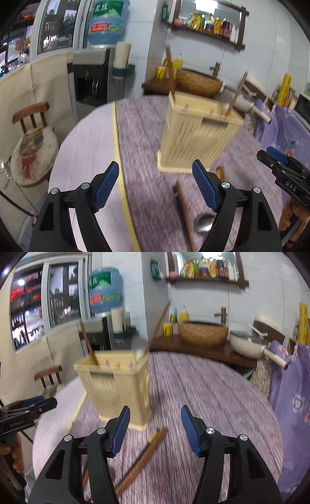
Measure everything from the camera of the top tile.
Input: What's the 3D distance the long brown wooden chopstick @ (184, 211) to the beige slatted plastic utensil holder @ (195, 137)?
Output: 141 millimeters
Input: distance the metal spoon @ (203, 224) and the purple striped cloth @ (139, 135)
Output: I'd say 276 millimeters.
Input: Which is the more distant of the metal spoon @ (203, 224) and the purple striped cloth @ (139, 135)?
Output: The farther one is the purple striped cloth.
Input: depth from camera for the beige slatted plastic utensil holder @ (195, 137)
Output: About 195 millimeters from the camera.
